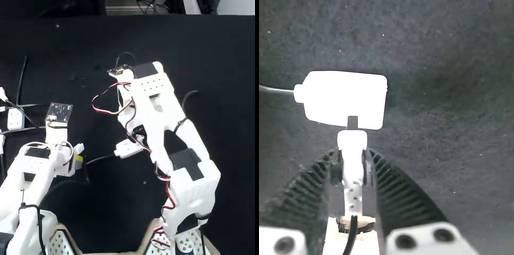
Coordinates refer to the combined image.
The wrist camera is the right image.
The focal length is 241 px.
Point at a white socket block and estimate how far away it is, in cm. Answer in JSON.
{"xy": [344, 100], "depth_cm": 13.9}
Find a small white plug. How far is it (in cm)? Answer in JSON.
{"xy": [351, 154], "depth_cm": 12.9}
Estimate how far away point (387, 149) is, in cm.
18.4
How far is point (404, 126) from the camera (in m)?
0.169
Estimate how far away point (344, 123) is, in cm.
14.8
